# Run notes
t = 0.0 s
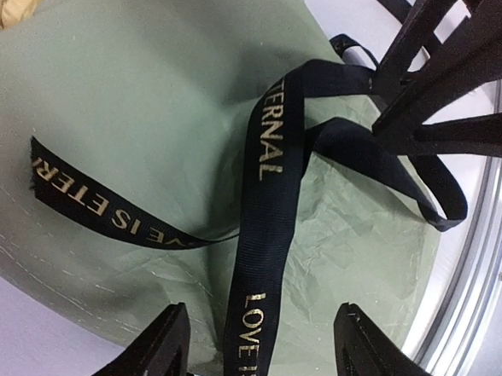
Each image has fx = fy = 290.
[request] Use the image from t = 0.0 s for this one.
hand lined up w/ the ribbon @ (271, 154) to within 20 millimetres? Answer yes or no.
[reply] no
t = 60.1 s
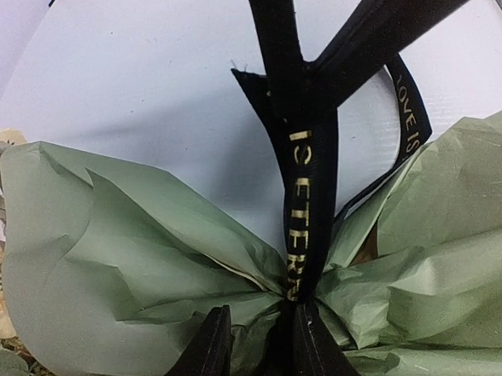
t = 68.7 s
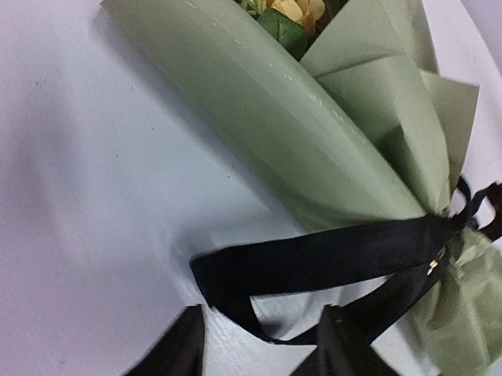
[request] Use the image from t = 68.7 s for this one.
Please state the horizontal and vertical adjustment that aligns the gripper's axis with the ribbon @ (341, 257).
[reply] It needs 32 millimetres to the right and 4 millimetres up.
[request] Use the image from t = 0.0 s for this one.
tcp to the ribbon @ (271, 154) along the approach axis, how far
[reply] 47 millimetres more.
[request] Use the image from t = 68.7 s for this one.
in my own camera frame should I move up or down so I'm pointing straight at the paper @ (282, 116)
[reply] I'd say up.
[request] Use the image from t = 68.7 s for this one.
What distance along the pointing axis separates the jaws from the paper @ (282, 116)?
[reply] 43 millimetres in the pointing direction.
